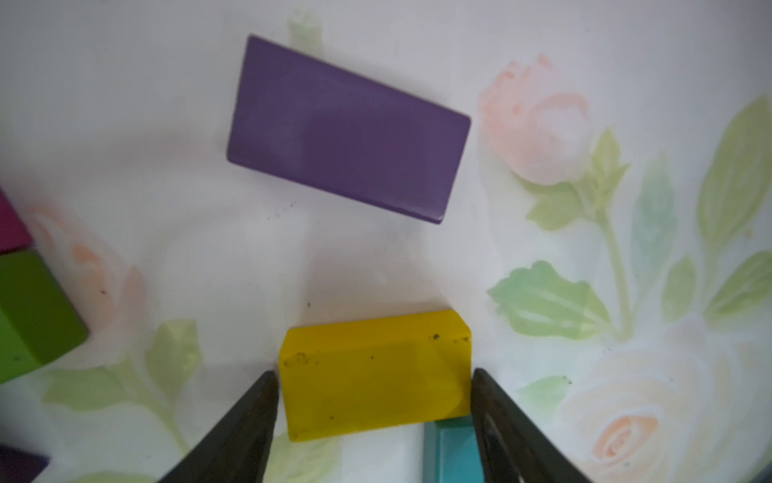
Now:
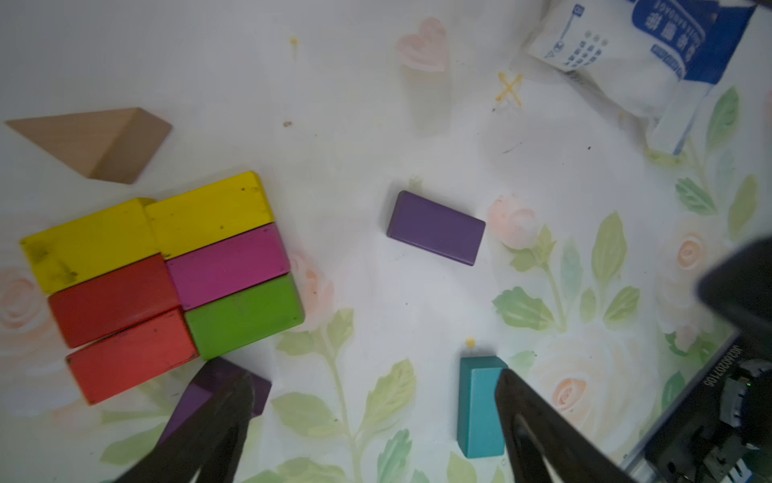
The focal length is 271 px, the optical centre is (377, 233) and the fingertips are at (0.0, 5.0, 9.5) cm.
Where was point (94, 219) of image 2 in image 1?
out of view
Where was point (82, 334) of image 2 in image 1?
out of view
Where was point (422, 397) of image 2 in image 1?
[355, 463]
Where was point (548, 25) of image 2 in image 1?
out of view
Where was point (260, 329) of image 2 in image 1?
out of view
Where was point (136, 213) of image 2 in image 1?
out of view
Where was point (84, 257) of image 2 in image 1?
out of view
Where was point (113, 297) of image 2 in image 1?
out of view
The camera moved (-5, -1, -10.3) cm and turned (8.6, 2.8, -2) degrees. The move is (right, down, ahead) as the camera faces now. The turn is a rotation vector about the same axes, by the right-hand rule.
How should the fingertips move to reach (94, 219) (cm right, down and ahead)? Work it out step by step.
Match in image 1: out of view, so can't triangulate
Depth ≈ 14.6 cm
Right of the camera = (x - centre x) * depth / focal length = (94 - 377) * 14.6 / 271 = -15.2 cm
Down from the camera = (y - centre y) * depth / focal length = (219 - 233) * 14.6 / 271 = -0.8 cm
Offset = (right, down, depth) - fingertips = (-15.2, -0.8, 14.6) - (0.0, 5.0, 9.5) = (-15.2, -5.8, 5.1) cm
Between the fingers? no
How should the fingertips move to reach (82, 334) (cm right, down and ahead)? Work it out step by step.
Match in image 1: out of view, so can't triangulate
Depth ≈ 14.8 cm
Right of the camera ≈ -16.2 cm
Down from the camera ≈ 5.2 cm
Offset = (right, down, depth) - fingertips = (-16.2, 5.2, 14.8) - (0.0, 5.0, 9.5) = (-16.2, 0.2, 5.3) cm
Between the fingers? no
